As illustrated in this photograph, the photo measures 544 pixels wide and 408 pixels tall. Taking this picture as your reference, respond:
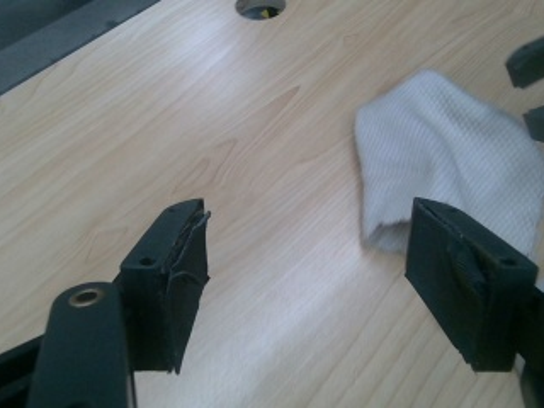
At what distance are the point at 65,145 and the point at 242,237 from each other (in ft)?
0.53

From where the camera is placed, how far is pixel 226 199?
24.9 centimetres

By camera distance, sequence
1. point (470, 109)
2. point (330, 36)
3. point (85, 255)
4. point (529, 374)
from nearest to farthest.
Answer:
point (529, 374), point (85, 255), point (470, 109), point (330, 36)

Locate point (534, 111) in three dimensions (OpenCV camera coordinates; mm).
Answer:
(137, -48, 192)

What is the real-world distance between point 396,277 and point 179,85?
225 millimetres

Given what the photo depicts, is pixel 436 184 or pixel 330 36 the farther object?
pixel 330 36

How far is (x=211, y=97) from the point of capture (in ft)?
0.98

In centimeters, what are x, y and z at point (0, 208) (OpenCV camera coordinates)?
(-18.9, 0.3, 25.4)

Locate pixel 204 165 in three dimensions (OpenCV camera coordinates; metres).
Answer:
(-0.048, -0.027, 0.264)

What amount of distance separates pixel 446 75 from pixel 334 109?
0.10 m

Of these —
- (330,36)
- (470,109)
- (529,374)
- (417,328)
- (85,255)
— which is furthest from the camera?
(330,36)

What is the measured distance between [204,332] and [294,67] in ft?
0.73

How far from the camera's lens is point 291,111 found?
0.29 meters

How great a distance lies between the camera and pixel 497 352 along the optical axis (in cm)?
7.3

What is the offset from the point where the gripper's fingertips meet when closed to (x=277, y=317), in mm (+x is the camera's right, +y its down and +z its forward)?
(-5, 57, 96)

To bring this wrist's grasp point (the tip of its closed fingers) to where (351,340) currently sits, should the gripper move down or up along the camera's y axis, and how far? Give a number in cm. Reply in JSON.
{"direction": "down", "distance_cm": 6.7}

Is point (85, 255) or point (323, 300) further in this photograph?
point (85, 255)

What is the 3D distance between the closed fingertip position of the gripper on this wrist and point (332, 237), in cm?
12.3

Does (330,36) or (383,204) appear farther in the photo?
(330,36)

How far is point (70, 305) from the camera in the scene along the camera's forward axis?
0.208 ft

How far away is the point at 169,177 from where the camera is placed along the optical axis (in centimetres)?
26.1

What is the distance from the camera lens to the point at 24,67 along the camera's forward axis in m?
1.21

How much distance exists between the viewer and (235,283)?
0.724ft

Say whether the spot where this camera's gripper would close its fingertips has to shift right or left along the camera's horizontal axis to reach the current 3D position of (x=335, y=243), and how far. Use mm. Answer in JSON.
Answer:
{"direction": "right", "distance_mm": 31}

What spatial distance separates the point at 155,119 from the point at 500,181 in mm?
252

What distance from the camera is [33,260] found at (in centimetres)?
23.3
